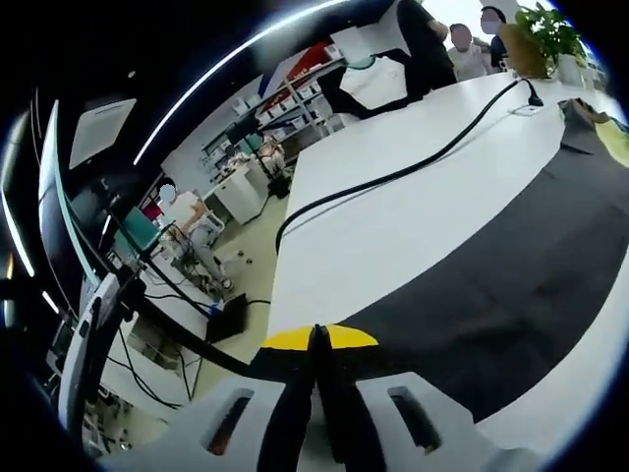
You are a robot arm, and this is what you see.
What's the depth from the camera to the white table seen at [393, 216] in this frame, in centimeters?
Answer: About 17.3cm from the camera.
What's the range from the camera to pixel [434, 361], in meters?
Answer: It's roughly 0.073m from the lens.
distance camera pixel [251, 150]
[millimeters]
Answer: Looks like 3140mm.
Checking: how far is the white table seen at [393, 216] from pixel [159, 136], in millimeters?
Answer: ~5618mm
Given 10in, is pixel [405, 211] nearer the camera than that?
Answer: Yes.
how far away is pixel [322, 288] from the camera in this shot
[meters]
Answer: I'd say 0.153m.
